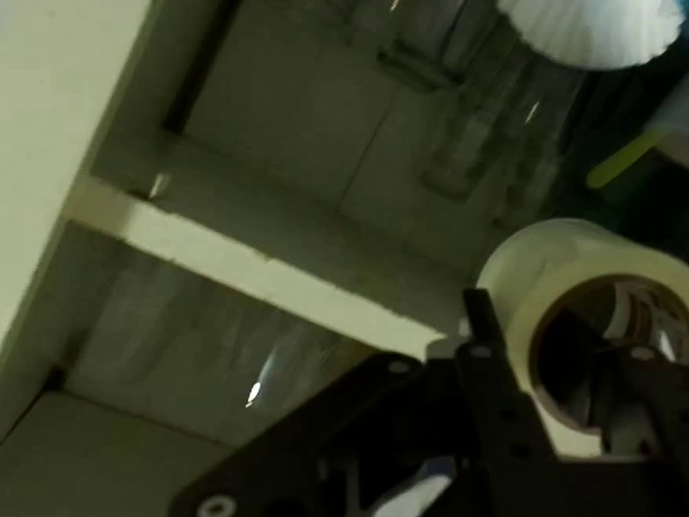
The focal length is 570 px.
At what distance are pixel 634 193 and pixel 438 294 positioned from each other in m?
0.231

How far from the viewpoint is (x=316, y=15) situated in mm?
516

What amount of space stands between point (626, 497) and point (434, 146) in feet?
1.636

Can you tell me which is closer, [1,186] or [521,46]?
[1,186]

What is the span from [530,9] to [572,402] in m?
0.387

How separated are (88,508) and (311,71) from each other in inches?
16.14

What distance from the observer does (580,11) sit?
40.3cm

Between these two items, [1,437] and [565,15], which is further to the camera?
[1,437]

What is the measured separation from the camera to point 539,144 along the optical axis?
53.2cm

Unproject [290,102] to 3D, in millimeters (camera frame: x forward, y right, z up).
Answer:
(549, -50, 146)

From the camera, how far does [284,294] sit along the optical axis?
0.283 metres

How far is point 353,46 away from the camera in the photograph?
0.527 metres

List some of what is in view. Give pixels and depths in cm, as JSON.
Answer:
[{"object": "roll", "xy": [618, 261], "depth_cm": 14.7}]

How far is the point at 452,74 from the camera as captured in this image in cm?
51.3

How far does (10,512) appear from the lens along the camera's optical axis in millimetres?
433

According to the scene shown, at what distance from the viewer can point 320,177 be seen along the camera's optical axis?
0.564 m

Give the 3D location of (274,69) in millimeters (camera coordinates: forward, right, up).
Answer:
(542, -63, 174)

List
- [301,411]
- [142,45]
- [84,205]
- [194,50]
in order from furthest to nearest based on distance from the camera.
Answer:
[194,50] > [84,205] > [142,45] > [301,411]
